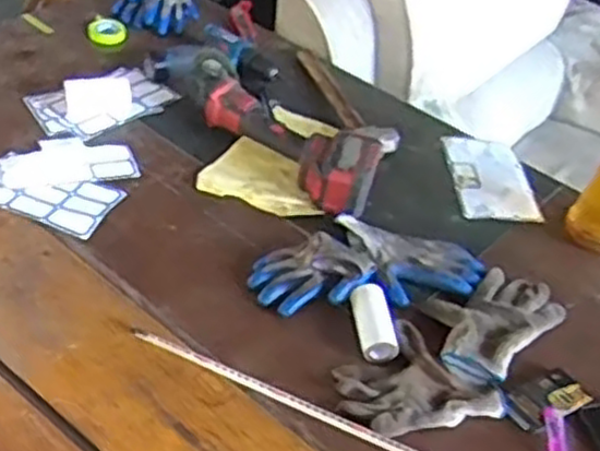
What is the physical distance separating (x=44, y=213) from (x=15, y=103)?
304 mm

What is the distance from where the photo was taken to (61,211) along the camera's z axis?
1.091 metres

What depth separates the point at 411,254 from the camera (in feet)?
3.652

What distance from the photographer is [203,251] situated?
3.481ft

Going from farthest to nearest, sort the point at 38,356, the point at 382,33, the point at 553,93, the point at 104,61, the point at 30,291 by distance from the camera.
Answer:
the point at 553,93 > the point at 382,33 > the point at 104,61 > the point at 30,291 > the point at 38,356

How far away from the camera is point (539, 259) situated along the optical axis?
1.175 m

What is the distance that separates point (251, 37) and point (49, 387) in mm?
872

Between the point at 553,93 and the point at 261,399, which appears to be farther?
the point at 553,93

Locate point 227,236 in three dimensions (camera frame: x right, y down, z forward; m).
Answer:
(-0.100, 0.016, 1.086)

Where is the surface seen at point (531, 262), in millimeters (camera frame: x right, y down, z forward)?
(321, 57, 1170)

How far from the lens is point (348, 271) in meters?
1.033

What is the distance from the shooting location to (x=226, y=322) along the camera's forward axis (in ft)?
3.174

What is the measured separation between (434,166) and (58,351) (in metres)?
0.702

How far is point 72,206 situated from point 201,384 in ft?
1.174

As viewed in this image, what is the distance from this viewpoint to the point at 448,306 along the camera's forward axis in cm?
102.6

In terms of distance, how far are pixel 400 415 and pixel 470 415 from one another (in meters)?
0.085

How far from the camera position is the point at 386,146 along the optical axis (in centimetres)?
125.8

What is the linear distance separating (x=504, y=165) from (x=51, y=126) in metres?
0.725

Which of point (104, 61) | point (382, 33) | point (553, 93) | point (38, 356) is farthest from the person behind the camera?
point (553, 93)

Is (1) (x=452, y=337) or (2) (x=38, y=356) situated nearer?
(2) (x=38, y=356)

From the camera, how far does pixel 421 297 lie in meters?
1.048

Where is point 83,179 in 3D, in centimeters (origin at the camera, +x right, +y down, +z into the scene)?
(-32.2, -6.9, 115.7)

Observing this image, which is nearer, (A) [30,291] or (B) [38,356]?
(B) [38,356]
